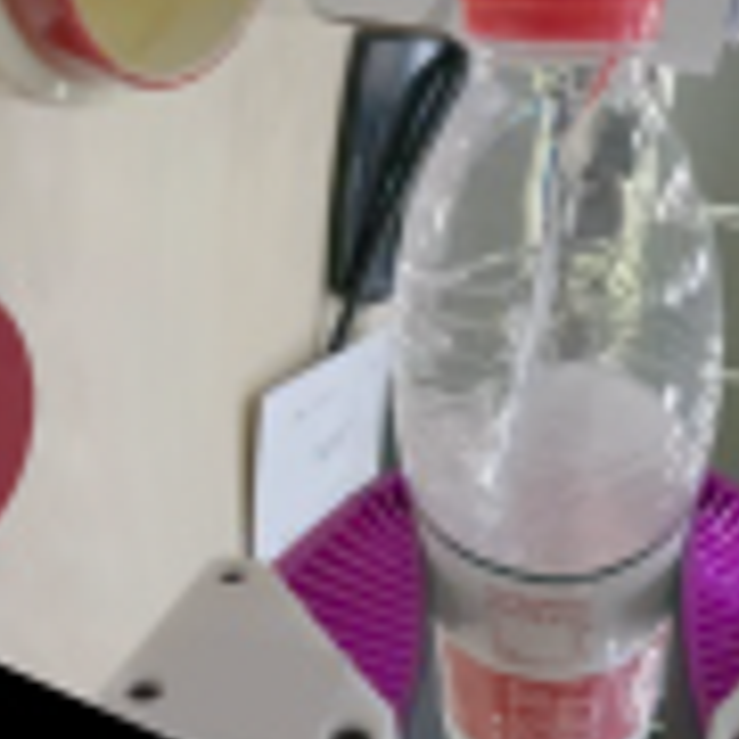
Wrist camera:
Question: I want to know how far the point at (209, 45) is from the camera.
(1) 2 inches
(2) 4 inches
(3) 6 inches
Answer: (3)

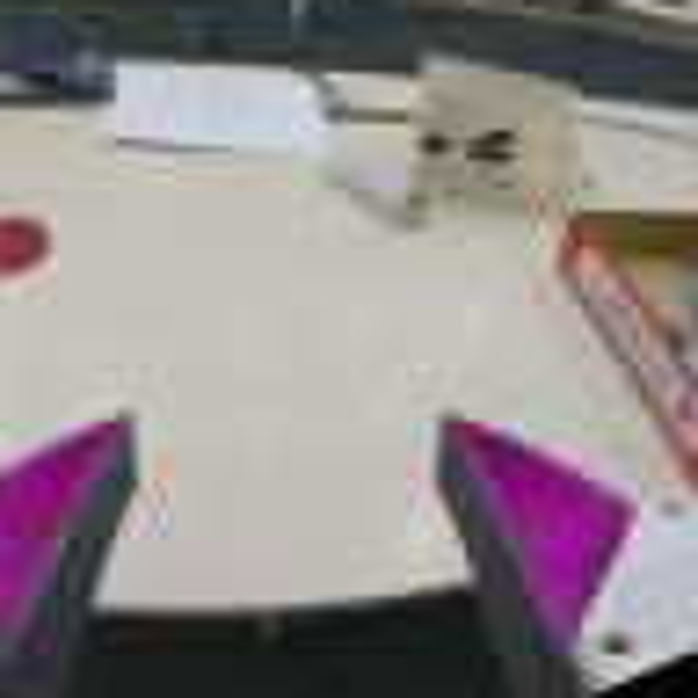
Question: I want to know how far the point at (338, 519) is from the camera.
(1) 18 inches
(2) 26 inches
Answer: (1)

